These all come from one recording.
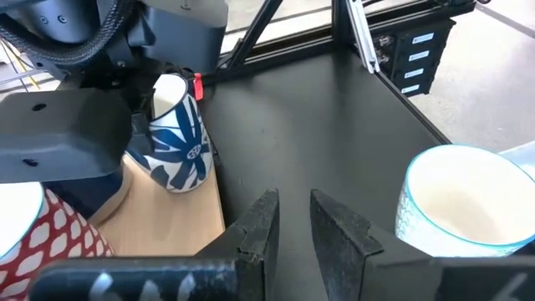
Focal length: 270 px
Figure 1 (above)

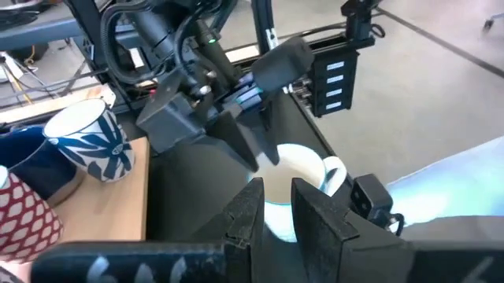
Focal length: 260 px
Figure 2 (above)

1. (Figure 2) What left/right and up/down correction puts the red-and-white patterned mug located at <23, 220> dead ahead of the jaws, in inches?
10.6 inches left, 4.8 inches down
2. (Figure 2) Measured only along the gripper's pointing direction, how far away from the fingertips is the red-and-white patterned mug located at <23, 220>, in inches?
About 5.4 inches
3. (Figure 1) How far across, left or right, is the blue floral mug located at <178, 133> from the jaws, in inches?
3.8 inches left
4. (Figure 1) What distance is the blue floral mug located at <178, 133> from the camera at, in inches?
About 9.9 inches
